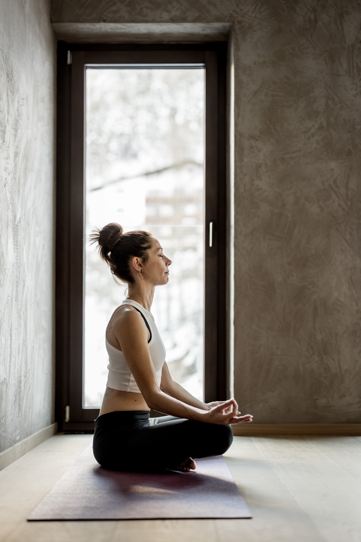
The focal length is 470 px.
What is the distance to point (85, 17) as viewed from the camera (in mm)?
2730

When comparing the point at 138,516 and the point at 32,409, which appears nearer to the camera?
the point at 138,516

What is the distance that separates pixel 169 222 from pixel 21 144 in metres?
0.98

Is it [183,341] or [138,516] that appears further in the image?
[183,341]

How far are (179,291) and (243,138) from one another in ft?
3.18

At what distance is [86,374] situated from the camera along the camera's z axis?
2.82m

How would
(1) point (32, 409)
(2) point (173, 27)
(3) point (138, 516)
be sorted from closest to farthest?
(3) point (138, 516)
(1) point (32, 409)
(2) point (173, 27)

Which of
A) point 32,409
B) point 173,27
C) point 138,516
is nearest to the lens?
point 138,516

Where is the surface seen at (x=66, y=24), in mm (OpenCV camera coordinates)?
(-669, -1438, 2748)

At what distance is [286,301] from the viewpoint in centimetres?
266

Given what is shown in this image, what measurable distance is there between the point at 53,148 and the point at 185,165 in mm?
796

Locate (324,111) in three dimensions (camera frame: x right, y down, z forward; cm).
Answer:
(83, -92, 270)

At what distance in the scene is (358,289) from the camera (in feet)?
8.78

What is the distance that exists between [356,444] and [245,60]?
217cm

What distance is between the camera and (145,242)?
198 centimetres

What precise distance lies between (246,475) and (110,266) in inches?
39.1

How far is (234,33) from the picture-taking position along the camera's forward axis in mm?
2717

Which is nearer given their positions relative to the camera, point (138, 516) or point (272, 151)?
point (138, 516)

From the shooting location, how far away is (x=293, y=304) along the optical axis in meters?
2.66

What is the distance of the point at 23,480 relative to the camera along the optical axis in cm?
178

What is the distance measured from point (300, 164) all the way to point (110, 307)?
1402 mm

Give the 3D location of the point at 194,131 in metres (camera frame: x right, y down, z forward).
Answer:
(0.09, -0.86, 2.90)

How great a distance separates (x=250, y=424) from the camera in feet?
8.50
